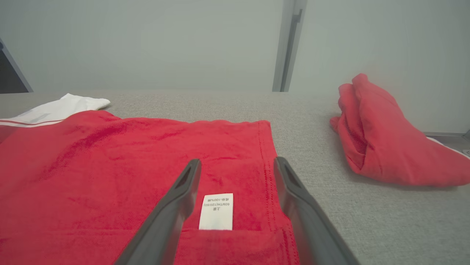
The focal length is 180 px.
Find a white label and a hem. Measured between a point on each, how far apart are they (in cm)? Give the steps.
White label: pixel (217, 211), depth ~ 15.0 cm
Hem: pixel (265, 140), depth ~ 22.9 cm
Offset in the image plane ~ 8.2 cm
Depth offset = 22.9 - 15.0 = 7.9 cm
Straight-line distance = sqrt(offset in the image plane**2 + depth offset**2) = sqrt(8.2**2 + 7.9**2) = 11.4 cm
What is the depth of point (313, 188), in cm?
18.1
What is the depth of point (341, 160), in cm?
21.3
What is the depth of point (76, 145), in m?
0.198
